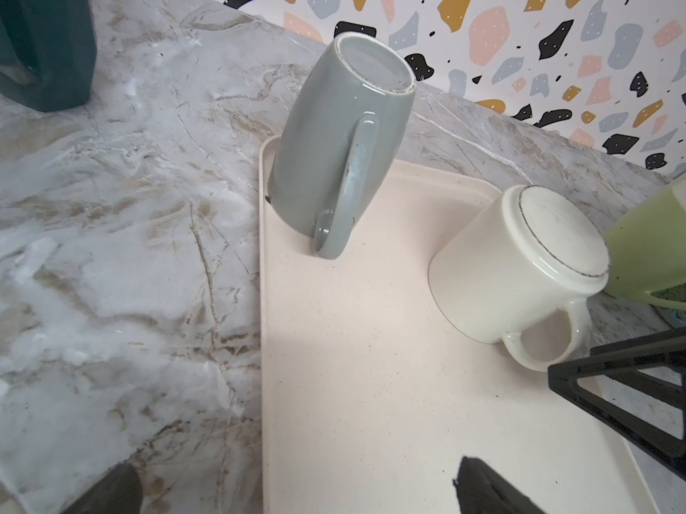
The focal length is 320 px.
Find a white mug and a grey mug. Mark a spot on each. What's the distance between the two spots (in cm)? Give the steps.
White mug: pixel (524, 264), depth ≈ 19.5 cm
Grey mug: pixel (346, 123), depth ≈ 17.8 cm
Offset across the image ≈ 13.2 cm
Depth offset = 19.5 - 17.8 = 1.7 cm
Total distance = √(offset across the image² + depth offset²) = √(13.2² + 1.7²) = 13.3 cm
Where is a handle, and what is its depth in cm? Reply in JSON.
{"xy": [337, 218], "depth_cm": 19.0}
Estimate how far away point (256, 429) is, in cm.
17.4
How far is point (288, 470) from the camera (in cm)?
16.8
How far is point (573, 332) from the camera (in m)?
0.197
